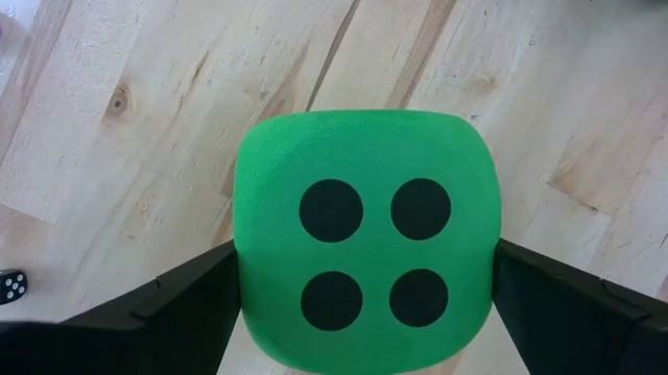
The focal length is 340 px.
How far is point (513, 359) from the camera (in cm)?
18.6
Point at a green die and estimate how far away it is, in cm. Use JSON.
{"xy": [367, 201], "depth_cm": 9.0}
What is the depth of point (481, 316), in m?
0.096
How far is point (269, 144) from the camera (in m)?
0.089
